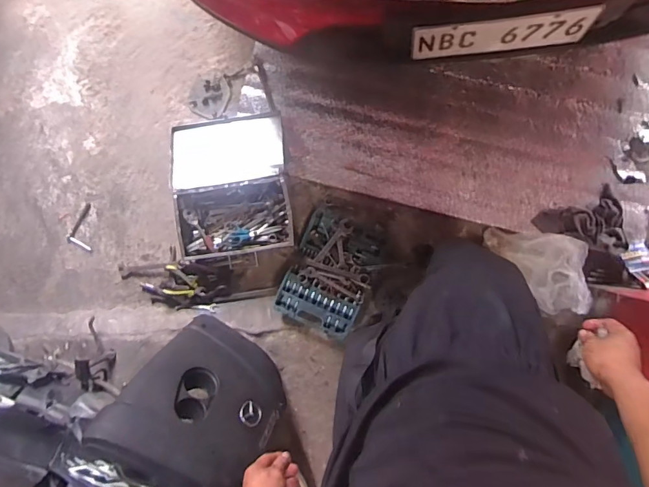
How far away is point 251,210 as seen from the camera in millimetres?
1451

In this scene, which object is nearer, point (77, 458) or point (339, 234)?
point (77, 458)

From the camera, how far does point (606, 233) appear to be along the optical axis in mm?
1326

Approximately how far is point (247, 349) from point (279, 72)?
96.8 centimetres

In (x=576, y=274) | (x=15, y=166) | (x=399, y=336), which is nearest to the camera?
(x=399, y=336)

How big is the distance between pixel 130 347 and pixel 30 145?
2.785 ft

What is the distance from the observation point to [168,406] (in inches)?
43.20

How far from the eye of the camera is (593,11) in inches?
34.03

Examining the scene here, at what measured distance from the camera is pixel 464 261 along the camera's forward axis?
30.43 inches

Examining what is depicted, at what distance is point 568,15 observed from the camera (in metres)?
0.88

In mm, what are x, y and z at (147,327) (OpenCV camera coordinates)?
(-642, 307, 1553)

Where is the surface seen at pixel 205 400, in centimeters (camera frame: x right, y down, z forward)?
(-33.5, 44.4, 120.4)

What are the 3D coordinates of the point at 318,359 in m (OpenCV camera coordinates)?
(-0.019, 0.409, 1.487)

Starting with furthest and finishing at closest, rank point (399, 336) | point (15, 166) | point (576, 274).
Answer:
point (15, 166) > point (576, 274) > point (399, 336)

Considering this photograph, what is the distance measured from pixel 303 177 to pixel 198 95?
0.49 meters

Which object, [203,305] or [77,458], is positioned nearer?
[77,458]

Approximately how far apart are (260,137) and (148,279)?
0.67m

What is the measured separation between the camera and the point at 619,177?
1.35 metres

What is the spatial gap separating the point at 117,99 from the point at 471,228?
136.9 cm

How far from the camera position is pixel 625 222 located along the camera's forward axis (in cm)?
132.4

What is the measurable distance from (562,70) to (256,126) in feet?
3.41

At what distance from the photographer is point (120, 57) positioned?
1.58 metres

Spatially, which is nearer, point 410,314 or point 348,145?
point 410,314
